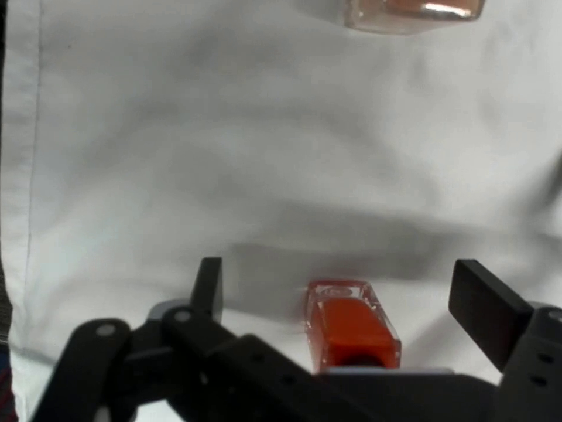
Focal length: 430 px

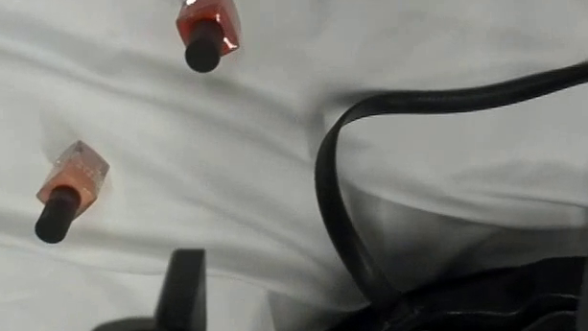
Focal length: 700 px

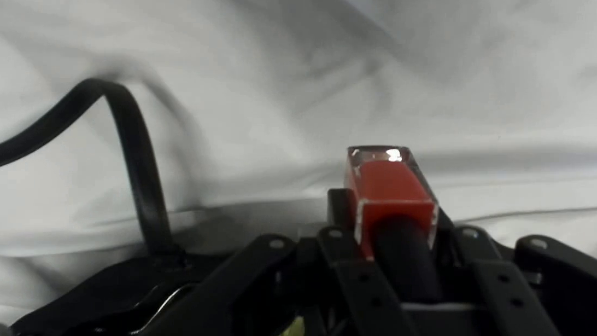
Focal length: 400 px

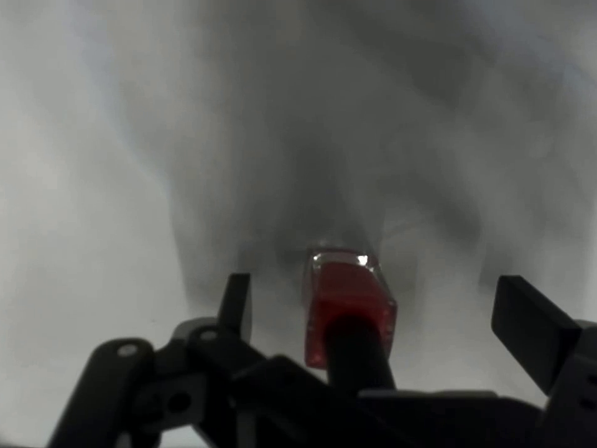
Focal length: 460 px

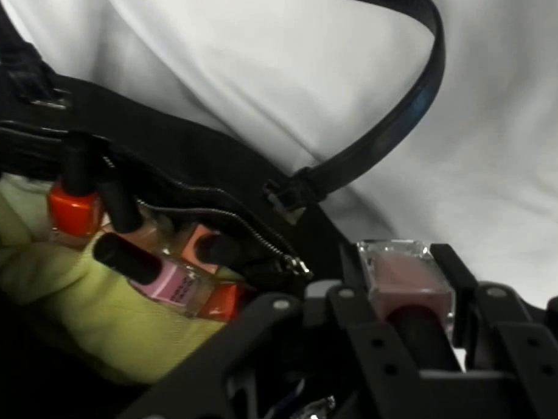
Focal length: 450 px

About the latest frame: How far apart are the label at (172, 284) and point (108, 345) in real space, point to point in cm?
6.8 centimeters
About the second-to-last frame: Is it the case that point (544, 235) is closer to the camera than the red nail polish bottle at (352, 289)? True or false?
False
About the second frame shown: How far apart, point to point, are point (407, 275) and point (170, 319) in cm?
38.1 centimeters
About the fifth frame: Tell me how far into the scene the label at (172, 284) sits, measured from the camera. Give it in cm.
26.7 centimeters
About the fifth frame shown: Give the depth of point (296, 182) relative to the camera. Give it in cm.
22.2 centimeters
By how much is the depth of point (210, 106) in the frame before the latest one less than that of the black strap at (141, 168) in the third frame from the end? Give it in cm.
5.4 centimeters
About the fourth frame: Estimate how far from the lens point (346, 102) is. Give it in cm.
16.0 centimeters
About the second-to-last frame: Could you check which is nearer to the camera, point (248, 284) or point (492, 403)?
Point (492, 403)
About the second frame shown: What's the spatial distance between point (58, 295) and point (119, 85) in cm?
16.8 centimeters
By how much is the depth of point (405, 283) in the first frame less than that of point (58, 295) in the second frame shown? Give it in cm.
30.5 centimeters
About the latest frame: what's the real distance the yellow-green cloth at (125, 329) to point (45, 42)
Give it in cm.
18.6 centimeters
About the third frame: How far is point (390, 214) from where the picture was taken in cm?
12.8 centimeters
